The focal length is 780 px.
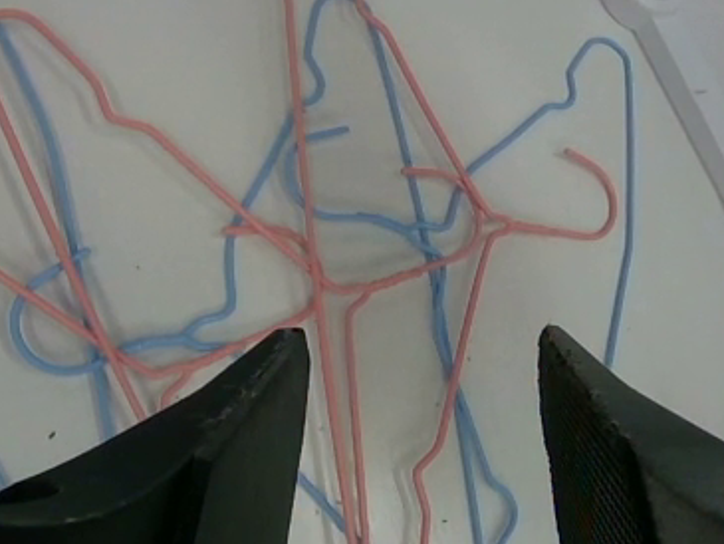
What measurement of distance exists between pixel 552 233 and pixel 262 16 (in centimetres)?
21.7

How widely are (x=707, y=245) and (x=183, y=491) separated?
0.51 m

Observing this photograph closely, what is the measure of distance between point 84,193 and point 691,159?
40.2 cm

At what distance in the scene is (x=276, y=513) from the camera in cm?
12.4

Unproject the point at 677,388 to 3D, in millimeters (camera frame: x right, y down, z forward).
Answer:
(200, 74, 482)

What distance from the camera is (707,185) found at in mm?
536

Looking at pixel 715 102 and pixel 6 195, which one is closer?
pixel 6 195

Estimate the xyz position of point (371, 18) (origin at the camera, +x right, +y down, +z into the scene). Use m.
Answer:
(0.006, -0.155, 0.470)

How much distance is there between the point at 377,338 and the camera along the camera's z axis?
42.1 centimetres

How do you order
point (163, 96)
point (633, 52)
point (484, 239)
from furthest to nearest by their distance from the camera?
1. point (633, 52)
2. point (484, 239)
3. point (163, 96)

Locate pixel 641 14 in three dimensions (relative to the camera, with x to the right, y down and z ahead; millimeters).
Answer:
(199, -182, 532)

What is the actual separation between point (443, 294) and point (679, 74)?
0.25m

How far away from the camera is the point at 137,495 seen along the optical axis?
0.07 metres

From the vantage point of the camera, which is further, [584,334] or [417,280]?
[584,334]

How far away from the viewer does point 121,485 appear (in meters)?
0.08

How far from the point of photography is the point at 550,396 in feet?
0.43

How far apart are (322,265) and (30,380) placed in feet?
0.50

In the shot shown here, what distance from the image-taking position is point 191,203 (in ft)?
1.32

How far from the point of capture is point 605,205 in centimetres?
49.9

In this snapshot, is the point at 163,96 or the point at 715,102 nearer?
the point at 163,96

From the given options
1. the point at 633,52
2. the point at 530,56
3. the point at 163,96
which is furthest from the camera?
the point at 633,52

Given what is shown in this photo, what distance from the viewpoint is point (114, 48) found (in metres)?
0.41

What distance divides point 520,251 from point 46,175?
265 millimetres
